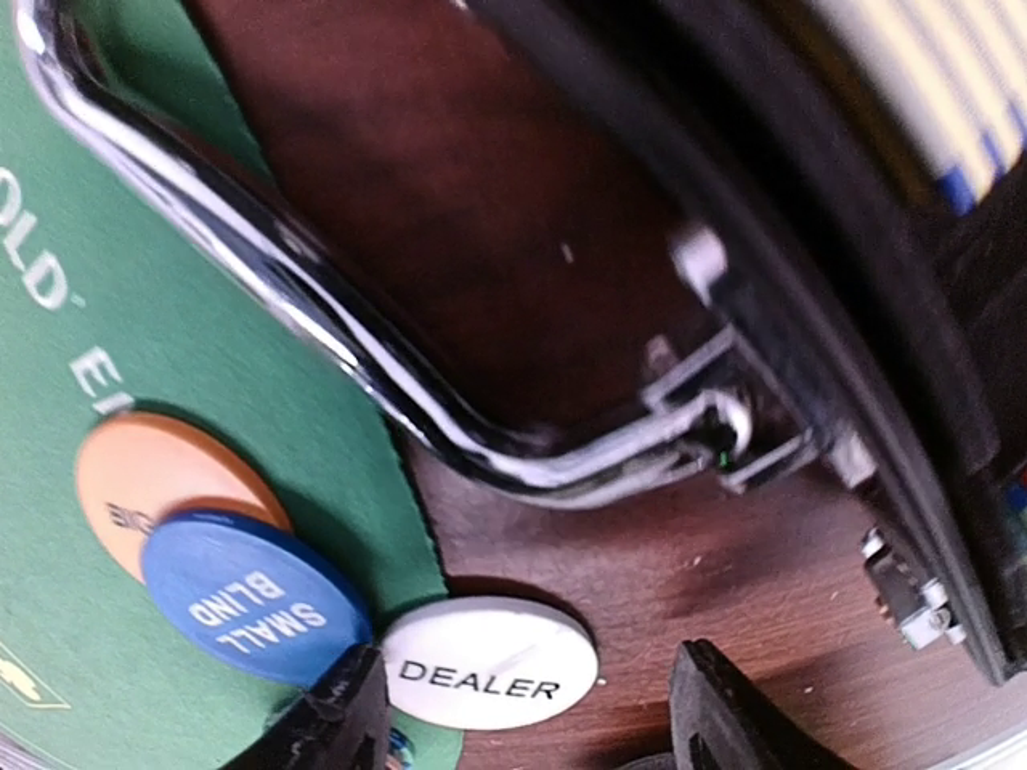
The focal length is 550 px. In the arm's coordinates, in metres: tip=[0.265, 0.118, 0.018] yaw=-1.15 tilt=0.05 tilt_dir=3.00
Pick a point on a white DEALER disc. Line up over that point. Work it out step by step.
White DEALER disc: at (475, 661)
Spot straight below the gripper: (529, 673)
Error right in the image ~ -0.009 m
Error up in the image ~ 0.006 m
Image right, in the arm's axes = (cos(yaw), sin(yaw)) = (cos(-1.15), sin(-1.15)) = (0.408, -0.913)
Image up, in the arm's axes = (-sin(yaw), cos(yaw)) = (0.913, 0.408)
Move = error right * image right + error up * image up = -0.009 * (0.408, -0.913) + 0.006 * (0.913, 0.408) = (0.002, 0.011) m
Target = tip + move = (0.265, 0.118) + (0.002, 0.011) = (0.267, 0.129) m
Length of the move = sqrt(0.002**2 + 0.011**2) = 0.011 m
Lined up before the move (within 0.02 m)? 0.011 < 0.02, so yes
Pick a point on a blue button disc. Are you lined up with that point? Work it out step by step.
Blue button disc: at (251, 594)
Spot straight below the gripper: (529, 673)
Error right in the image ~ -0.050 m
Error up in the image ~ 0.018 m
Image right, in the arm's axes = (cos(yaw), sin(yaw)) = (cos(-1.15), sin(-1.15)) = (0.408, -0.913)
Image up, in the arm's axes = (-sin(yaw), cos(yaw)) = (0.913, 0.408)
Move = error right * image right + error up * image up = -0.050 * (0.408, -0.913) + 0.018 * (0.913, 0.408) = (-0.004, 0.053) m
Target = tip + move = (0.265, 0.118) + (-0.004, 0.053) = (0.261, 0.171) m
Length of the move = sqrt((-0.004)**2 + 0.053**2) = 0.053 m
Lined up (within 0.02 m)? 0.053 >= 0.02, so no
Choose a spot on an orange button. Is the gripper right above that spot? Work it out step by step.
Orange button: at (148, 466)
Spot straight below the gripper: (529, 673)
Error right in the image ~ -0.065 m
Error up in the image ~ 0.043 m
Image right, in the arm's axes = (cos(yaw), sin(yaw)) = (cos(-1.15), sin(-1.15)) = (0.408, -0.913)
Image up, in the arm's axes = (-sin(yaw), cos(yaw)) = (0.913, 0.408)
Move = error right * image right + error up * image up = -0.065 * (0.408, -0.913) + 0.043 * (0.913, 0.408) = (0.013, 0.077) m
Target = tip + move = (0.265, 0.118) + (0.013, 0.077) = (0.278, 0.195) m
Length of the move = sqrt(0.013**2 + 0.077**2) = 0.078 m
Lined up (within 0.02 m)? 0.078 >= 0.02, so no
